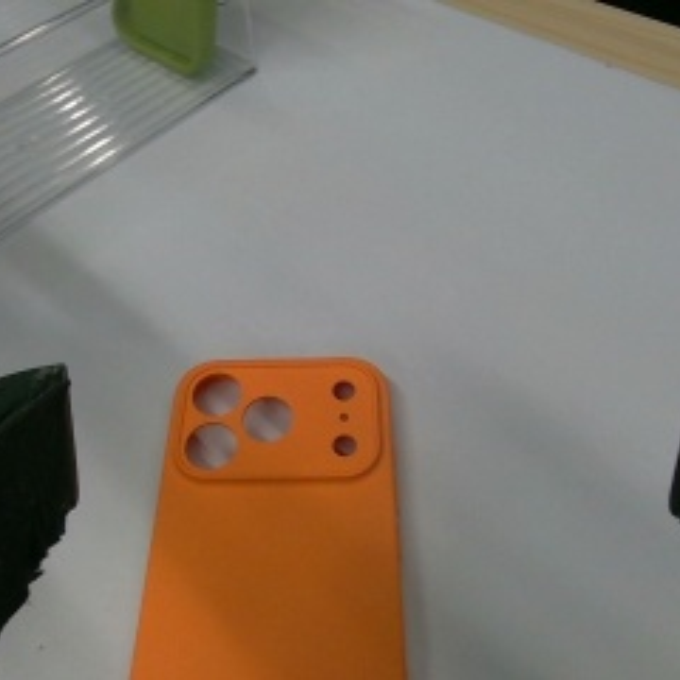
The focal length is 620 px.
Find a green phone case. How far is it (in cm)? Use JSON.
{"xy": [168, 32], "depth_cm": 33.9}
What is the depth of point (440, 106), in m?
0.315
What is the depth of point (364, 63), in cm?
34.2
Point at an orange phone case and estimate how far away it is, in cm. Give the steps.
Position in the image: (279, 517)
Edge pixels: (157, 518), (398, 518)
Size in the image = 398 - 157 = 241 px
Physical size ≈ 7.4 cm
Distance = focal length · physical size / size in the image = 620 · 7.4 / 241 = 19.0 cm
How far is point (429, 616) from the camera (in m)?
0.180
